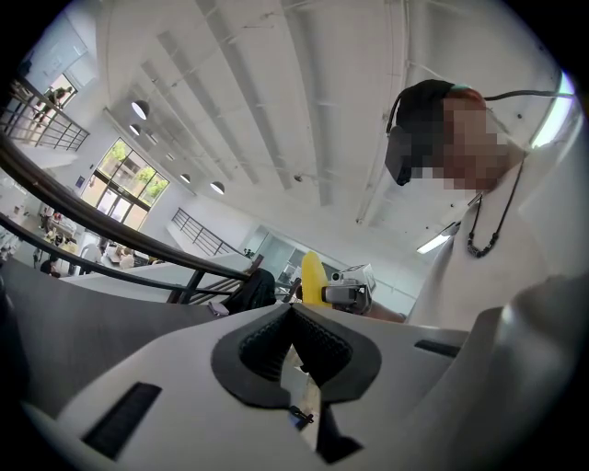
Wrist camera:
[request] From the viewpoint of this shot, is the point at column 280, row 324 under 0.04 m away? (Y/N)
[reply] N
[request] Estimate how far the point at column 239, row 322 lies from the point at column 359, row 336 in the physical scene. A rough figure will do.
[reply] 0.07 m
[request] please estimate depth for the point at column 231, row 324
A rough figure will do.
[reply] 0.07 m
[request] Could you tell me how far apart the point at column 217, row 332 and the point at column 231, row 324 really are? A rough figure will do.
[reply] 0.01 m
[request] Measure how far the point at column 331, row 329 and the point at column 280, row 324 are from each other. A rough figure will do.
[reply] 0.04 m
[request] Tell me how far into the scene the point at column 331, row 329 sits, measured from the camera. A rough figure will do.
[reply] 0.07 m
